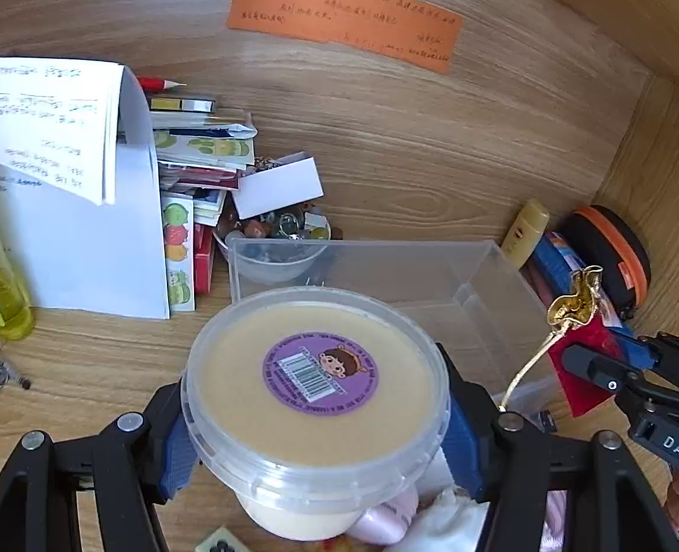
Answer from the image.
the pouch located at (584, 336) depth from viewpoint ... 0.166 metres.
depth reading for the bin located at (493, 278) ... 0.338 metres.
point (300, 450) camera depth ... 0.071 metres.
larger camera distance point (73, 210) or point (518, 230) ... Point (518, 230).
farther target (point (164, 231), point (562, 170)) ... Point (562, 170).
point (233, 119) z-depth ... 0.251 metres.
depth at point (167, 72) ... 0.252 metres.
